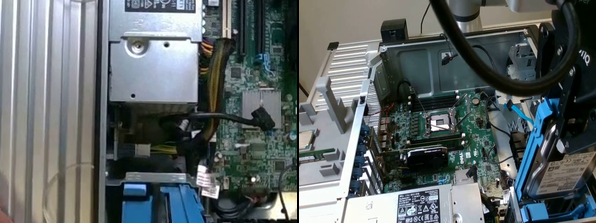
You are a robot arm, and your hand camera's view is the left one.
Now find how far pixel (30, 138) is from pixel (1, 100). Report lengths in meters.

0.06 m

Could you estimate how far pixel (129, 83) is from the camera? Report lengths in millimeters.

239 mm

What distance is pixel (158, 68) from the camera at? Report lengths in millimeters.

239 mm

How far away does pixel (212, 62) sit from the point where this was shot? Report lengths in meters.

0.30 m

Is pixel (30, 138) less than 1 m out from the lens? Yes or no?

Yes

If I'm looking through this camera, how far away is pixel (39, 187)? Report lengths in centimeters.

41 cm

